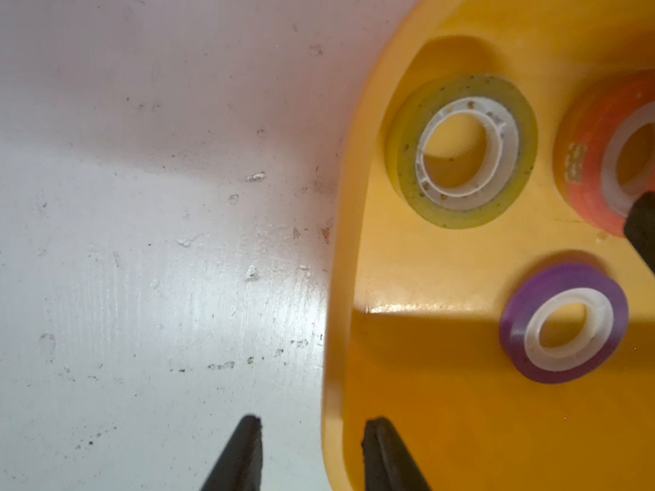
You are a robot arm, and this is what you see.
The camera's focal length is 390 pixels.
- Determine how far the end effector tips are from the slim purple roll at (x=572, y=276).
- About 13.2 cm.
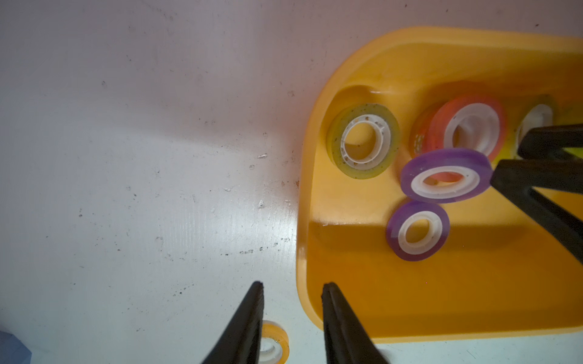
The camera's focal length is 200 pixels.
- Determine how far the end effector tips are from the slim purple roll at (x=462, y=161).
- About 13.7 cm.
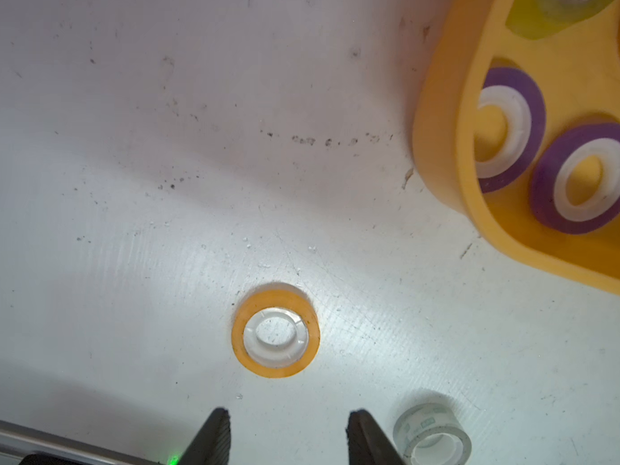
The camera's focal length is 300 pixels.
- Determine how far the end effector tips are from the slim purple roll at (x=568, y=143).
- About 18.8 cm.
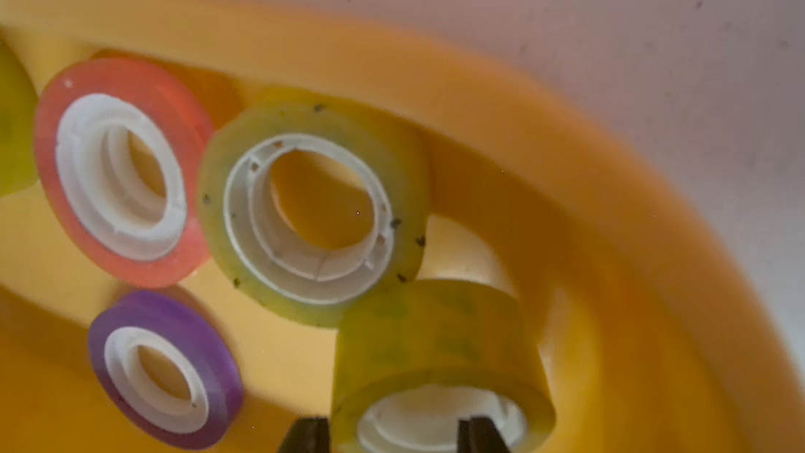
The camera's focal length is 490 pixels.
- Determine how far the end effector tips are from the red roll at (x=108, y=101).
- About 10.0 cm.
